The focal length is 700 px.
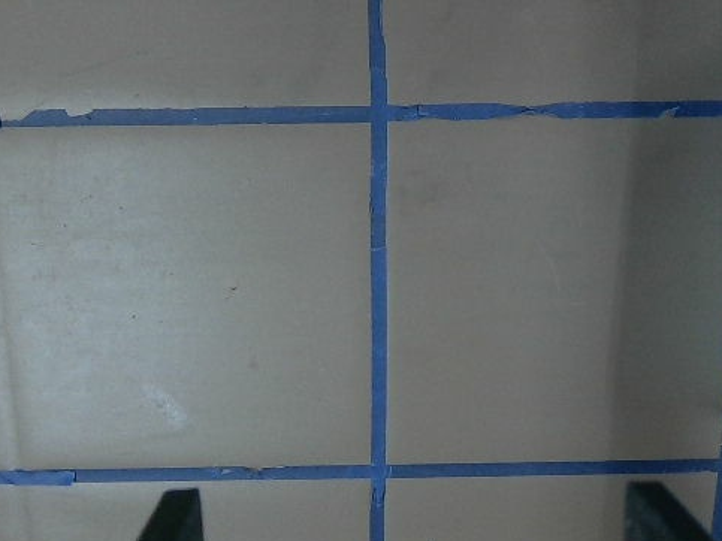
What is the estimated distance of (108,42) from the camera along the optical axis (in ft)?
1.341

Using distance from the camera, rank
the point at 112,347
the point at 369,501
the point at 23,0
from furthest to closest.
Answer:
the point at 369,501 > the point at 112,347 > the point at 23,0

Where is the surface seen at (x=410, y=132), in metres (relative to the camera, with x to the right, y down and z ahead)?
(0.030, -0.085, 0.424)

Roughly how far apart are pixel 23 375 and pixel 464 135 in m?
0.326

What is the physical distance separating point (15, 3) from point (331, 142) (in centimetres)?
20.2

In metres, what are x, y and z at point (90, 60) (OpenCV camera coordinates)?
(-0.162, -0.126, 0.411)

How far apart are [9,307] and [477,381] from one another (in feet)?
1.011

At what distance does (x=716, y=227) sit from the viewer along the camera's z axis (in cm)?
44.1

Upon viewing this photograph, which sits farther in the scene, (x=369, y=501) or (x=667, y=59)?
(x=369, y=501)

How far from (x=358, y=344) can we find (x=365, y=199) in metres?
0.096

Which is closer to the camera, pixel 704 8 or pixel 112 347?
pixel 704 8

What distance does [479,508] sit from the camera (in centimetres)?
48.7

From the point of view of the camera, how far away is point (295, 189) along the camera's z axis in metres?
0.432

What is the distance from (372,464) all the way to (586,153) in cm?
24.8

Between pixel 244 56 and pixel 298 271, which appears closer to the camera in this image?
pixel 244 56

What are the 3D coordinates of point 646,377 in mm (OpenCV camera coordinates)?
(189, 71, 465)

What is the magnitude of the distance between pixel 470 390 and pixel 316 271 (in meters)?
0.130

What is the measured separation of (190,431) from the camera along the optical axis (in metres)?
0.470

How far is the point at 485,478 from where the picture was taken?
48.2 centimetres

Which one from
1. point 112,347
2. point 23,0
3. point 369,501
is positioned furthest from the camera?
point 369,501

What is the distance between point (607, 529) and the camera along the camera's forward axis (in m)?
0.492

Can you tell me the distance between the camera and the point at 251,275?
0.445 metres

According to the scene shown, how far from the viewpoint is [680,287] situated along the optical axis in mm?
450
